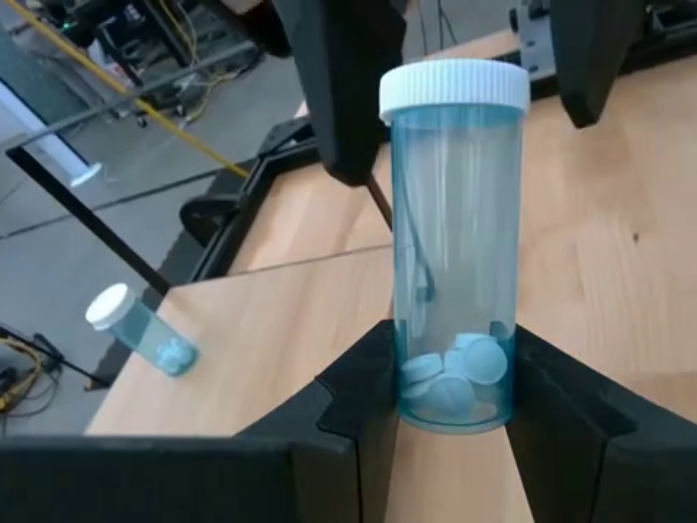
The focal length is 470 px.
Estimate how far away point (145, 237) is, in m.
2.583
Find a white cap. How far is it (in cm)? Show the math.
Position in the image: (459, 80)
Edges: (380, 94), (529, 81)
Size in the image = √((529 − 380)² + (94 − 81)²) = 150 px
Real size ≈ 2.4 cm
Depth = focal length × real size / size in the image = 470 × 2.4 / 150 = 7.5 cm
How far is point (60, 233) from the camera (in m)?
3.123
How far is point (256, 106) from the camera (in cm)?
329.7
